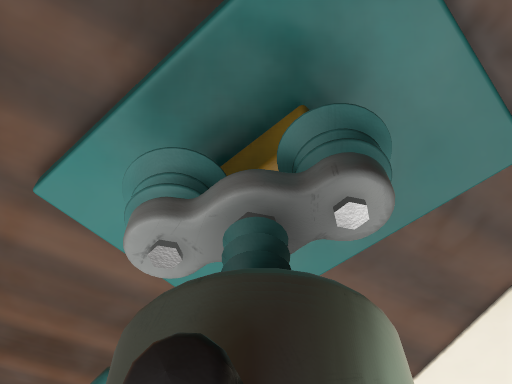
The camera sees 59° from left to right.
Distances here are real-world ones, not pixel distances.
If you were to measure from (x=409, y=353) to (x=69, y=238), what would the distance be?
0.201m

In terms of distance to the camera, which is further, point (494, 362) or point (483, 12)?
point (494, 362)

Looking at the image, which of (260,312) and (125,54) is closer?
(260,312)

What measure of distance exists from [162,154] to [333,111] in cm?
4.9

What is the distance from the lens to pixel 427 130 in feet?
0.545

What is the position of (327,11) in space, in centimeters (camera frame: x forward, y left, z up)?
(14.0, -2.2, 5.6)

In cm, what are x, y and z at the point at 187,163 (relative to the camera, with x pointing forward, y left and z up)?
(12.8, 1.9, 0.8)

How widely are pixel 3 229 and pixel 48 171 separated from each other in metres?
0.048

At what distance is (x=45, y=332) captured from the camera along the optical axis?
0.249 meters

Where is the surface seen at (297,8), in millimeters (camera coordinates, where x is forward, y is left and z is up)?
(139, -13, 56)

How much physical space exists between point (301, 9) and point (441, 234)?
12.7cm

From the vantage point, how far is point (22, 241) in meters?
0.208

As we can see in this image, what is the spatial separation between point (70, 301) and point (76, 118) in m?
0.109

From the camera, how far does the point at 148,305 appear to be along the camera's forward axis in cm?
7.2

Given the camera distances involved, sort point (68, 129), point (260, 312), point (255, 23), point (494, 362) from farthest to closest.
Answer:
1. point (494, 362)
2. point (68, 129)
3. point (255, 23)
4. point (260, 312)

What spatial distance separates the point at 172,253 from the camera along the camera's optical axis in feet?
0.376

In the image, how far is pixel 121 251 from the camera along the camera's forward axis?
21.3cm

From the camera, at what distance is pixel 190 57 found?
148 millimetres

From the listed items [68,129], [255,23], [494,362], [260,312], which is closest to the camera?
[260,312]

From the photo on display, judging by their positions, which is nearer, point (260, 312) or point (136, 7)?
point (260, 312)

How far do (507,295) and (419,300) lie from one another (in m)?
0.044

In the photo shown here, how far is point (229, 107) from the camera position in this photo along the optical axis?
15.9 cm

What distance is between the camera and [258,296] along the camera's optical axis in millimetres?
64
